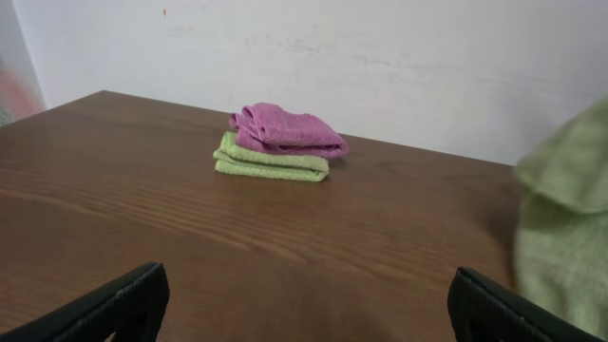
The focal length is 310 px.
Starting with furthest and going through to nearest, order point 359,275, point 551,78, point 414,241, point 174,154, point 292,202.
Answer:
point 551,78 → point 174,154 → point 292,202 → point 414,241 → point 359,275

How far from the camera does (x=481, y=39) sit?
536 millimetres

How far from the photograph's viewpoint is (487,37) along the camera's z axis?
0.533 meters

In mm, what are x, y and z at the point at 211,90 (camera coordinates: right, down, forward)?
(-206, -175, 666)

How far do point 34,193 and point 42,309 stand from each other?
0.180 metres

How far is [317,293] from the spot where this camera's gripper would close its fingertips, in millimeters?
213

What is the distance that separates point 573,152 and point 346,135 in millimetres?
384

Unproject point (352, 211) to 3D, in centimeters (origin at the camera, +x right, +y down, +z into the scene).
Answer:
(6.1, 5.2, 40.9)

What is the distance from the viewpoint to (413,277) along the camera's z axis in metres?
0.323

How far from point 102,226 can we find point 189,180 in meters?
0.121

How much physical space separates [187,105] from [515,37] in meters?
0.629

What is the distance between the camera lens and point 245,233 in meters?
0.349

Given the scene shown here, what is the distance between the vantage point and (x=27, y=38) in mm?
687

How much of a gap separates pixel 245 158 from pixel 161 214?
0.130 metres

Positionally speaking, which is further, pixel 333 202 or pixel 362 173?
pixel 362 173

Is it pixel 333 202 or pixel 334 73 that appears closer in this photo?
pixel 333 202

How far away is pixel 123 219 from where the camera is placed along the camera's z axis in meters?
0.341

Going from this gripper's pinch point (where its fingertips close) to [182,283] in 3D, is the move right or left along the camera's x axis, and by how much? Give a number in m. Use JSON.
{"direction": "left", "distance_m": 0.113}

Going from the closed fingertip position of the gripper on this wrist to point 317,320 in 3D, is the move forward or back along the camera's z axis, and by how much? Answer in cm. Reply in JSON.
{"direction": "forward", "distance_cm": 17.3}

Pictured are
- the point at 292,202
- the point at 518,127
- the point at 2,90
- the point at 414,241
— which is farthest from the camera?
the point at 2,90

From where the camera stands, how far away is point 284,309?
10.75 inches

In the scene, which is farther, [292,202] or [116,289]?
[292,202]

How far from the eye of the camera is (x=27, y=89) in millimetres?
718

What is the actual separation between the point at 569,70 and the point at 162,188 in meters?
0.689

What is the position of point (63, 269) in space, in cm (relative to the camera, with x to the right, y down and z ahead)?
(-22.2, 8.9, 27.8)

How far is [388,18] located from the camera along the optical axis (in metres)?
0.547

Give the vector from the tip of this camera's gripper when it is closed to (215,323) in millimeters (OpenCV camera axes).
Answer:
(-75, 92, 159)
